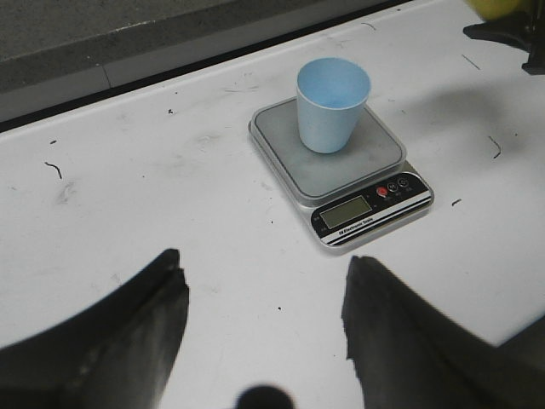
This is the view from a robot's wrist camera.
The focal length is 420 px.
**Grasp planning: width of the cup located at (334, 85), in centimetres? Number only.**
6.6

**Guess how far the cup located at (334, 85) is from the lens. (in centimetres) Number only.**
45.6

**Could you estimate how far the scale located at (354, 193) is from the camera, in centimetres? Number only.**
45.6

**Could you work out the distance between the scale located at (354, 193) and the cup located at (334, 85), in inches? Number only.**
4.7

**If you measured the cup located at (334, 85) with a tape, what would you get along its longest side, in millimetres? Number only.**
98

